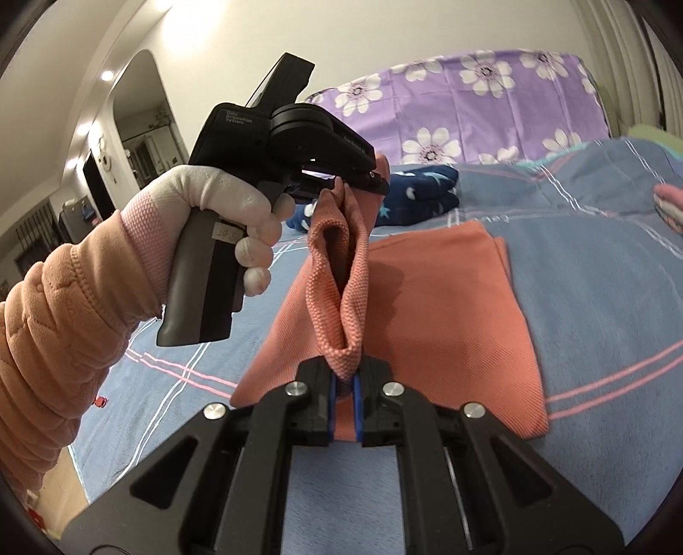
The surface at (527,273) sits 0.24 m from the camera.
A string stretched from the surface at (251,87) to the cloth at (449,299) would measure 1.66 m.
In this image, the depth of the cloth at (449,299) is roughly 0.23 m.
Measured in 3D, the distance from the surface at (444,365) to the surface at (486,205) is 0.49 m.
